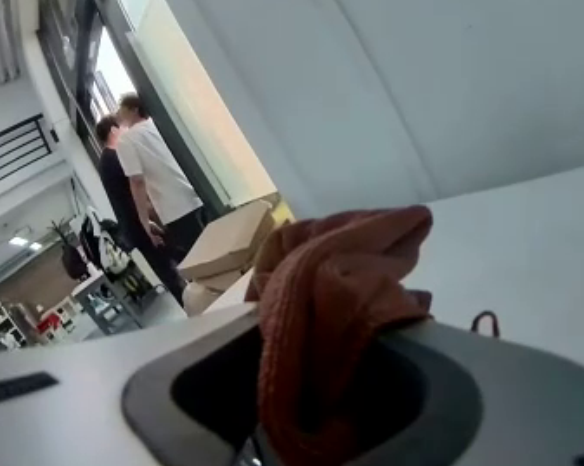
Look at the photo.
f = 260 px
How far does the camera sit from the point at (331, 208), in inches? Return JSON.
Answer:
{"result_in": 24.2}
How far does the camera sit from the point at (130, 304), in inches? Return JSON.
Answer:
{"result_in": 116.1}
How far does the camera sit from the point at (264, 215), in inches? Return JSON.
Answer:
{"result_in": 24.9}
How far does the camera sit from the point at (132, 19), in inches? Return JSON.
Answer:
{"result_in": 43.1}
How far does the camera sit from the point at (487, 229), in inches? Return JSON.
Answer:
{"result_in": 9.8}
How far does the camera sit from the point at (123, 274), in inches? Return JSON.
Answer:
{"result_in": 114.0}
